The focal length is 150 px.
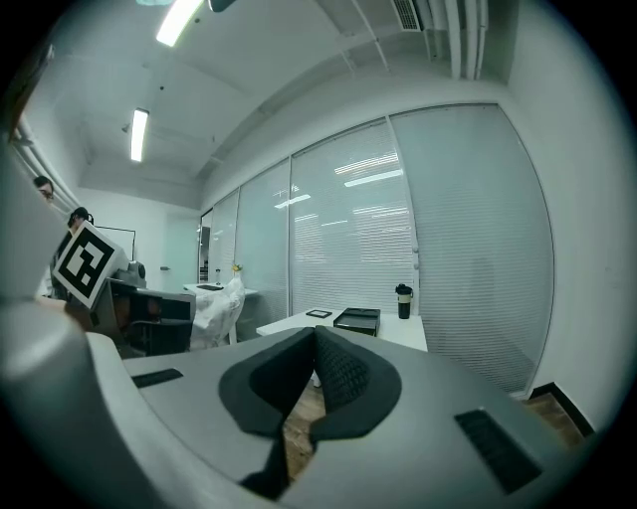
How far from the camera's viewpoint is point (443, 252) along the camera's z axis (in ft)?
2.587

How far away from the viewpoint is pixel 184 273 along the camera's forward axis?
9.263 feet

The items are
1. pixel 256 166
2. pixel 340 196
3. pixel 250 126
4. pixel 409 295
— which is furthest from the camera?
pixel 250 126

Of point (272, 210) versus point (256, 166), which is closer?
point (272, 210)

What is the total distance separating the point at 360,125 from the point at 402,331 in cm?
166.6

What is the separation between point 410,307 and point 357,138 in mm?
1446

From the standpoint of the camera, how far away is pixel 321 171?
134.5 centimetres

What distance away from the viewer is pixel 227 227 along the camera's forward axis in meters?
2.244

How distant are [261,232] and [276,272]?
21.79 inches

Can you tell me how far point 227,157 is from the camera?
2.743 meters

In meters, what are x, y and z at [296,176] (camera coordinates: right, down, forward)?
(-0.244, -0.810, 1.519)

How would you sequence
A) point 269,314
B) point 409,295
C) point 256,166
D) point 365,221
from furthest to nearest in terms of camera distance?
point 256,166
point 269,314
point 365,221
point 409,295

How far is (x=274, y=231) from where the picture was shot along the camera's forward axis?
1.600 m

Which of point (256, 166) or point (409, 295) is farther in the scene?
point (256, 166)

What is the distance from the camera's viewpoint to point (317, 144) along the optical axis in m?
1.405

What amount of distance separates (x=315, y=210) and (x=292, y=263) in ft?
1.808

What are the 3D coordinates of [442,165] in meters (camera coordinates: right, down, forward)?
(0.876, -0.608, 0.799)

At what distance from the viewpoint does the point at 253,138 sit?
2.206 metres

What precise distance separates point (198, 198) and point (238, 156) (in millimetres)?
1943

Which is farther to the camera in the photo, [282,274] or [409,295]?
[282,274]

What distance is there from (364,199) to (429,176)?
0.506m

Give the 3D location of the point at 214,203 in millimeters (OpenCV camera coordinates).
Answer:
(-2171, -1000, 2691)

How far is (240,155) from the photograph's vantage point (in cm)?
236.6
